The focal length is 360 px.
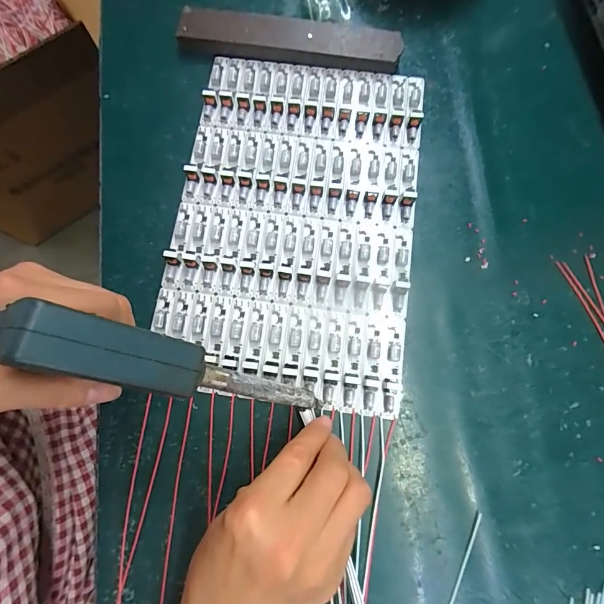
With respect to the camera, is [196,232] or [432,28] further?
[432,28]

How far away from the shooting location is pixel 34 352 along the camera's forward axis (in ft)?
0.468

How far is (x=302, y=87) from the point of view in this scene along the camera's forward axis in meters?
0.319

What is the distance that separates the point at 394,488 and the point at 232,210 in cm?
24.4

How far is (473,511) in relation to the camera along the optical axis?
0.252 metres

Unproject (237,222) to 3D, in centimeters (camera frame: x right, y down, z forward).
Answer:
(-5.3, -6.6, 29.8)

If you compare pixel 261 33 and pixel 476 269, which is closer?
pixel 476 269

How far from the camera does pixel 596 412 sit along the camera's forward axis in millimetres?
265

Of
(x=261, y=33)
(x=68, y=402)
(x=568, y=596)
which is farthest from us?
(x=261, y=33)

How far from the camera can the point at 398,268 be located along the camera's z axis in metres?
0.287

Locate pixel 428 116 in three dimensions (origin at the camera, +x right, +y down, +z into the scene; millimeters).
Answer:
(111, -163, 319)

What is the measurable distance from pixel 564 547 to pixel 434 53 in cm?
40.9

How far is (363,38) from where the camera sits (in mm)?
321

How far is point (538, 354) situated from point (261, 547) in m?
0.236

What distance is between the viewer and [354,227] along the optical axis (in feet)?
0.969

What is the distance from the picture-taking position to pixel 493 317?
0.281 meters

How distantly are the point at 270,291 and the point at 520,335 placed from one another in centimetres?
19.5

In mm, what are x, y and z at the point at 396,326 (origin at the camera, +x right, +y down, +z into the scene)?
(72, 19, 278)

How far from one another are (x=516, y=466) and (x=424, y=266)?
15.8 cm

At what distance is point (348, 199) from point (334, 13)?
19.7 cm

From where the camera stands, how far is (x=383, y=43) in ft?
1.047

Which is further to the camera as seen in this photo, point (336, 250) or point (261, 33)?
point (261, 33)

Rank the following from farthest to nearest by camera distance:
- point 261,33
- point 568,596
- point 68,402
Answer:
point 261,33
point 568,596
point 68,402
